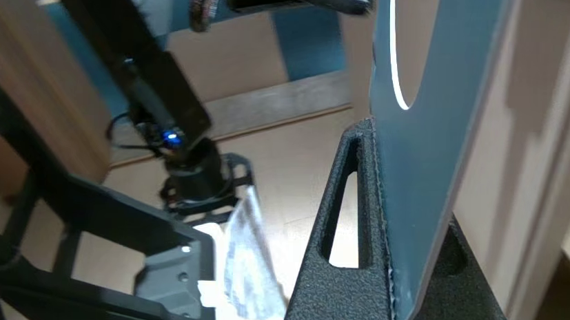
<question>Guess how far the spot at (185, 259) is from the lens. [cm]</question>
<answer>roughly 34.5 cm</answer>
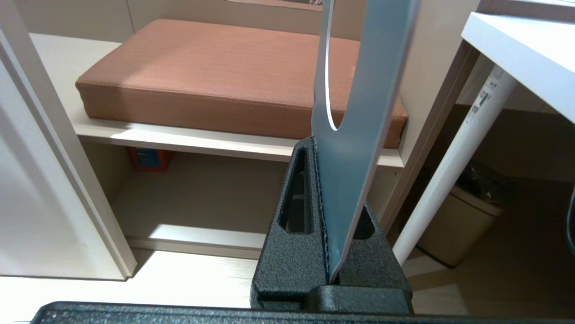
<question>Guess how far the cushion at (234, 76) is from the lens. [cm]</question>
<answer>roughly 62.1 cm</answer>
